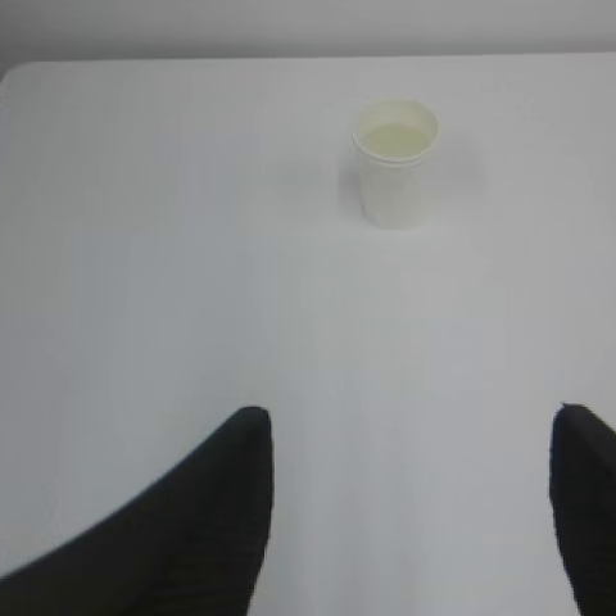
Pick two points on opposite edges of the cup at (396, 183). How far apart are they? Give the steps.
Physical span ~ 10.1 cm
Endpoints: (396, 100), (396, 229)
Span in pixels = 229 - 100 = 129 px
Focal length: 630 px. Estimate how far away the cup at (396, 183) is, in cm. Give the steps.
Depth = focal length * physical span / span in pixels = 630 * 10.1 / 129 = 49.3 cm
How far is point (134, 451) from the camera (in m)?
0.40
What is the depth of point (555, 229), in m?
0.53
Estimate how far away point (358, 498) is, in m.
0.38
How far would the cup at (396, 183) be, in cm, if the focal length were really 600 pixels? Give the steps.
Depth = focal length * physical span / span in pixels = 600 * 10.1 / 129 = 47.0 cm
